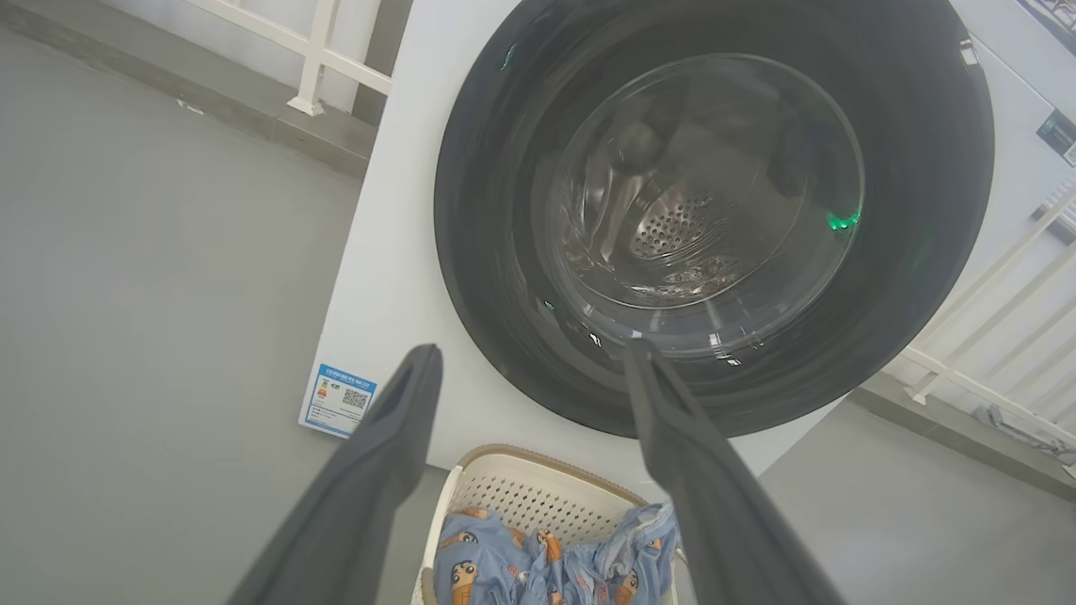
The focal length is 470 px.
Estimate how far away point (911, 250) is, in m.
0.40
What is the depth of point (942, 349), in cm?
143.8
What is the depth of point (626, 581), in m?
0.50
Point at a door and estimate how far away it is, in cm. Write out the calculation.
Position in the image: (924, 226)
Edge pixels: (435, 190), (989, 190)
Size in the image = 989 - 435 = 554 px
Real size ~ 45.3 cm
Depth = focal length * real size / size in the image = 470 * 45.3 / 554 = 38.4 cm
